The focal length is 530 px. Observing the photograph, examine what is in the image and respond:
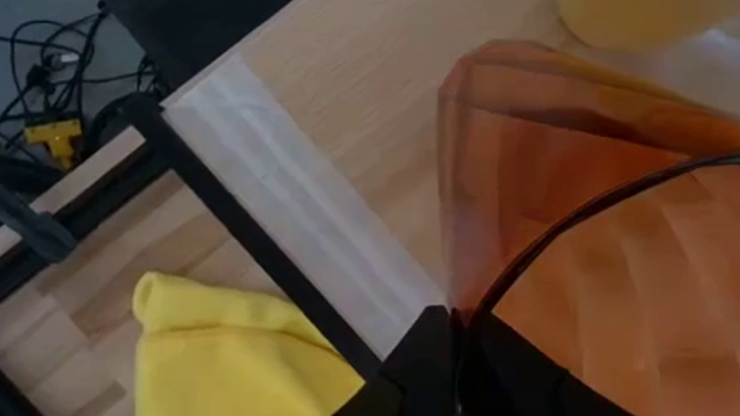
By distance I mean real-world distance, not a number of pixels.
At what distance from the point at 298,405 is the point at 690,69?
0.311 m

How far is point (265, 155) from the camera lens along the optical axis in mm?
255

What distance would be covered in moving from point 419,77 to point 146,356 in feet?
0.835

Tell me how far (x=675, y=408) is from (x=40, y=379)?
416 mm

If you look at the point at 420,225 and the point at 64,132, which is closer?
the point at 420,225

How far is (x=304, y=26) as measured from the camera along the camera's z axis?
258 mm

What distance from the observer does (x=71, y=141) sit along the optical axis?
1.218 metres

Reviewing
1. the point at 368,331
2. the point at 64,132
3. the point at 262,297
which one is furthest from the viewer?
the point at 64,132

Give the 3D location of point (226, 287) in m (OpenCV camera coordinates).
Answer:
(-0.101, 0.057, 0.381)

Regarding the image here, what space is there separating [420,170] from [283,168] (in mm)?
65

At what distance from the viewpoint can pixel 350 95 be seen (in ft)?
0.844

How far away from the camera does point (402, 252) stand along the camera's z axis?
10.04 inches

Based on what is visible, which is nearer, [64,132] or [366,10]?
[366,10]

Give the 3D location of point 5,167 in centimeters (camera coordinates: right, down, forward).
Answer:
(-25.7, -2.8, 39.9)

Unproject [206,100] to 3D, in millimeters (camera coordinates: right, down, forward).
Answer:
(-75, -49, 256)

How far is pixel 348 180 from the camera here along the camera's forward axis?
256 millimetres

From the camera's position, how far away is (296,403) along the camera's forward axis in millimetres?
355

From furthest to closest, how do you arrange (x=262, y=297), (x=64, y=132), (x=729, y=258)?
(x=64, y=132), (x=262, y=297), (x=729, y=258)

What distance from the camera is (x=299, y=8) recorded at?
10.13 inches

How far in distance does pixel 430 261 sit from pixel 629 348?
0.135m

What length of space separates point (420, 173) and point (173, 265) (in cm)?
22.6

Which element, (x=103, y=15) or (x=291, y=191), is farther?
(x=103, y=15)

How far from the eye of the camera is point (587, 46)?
260 mm
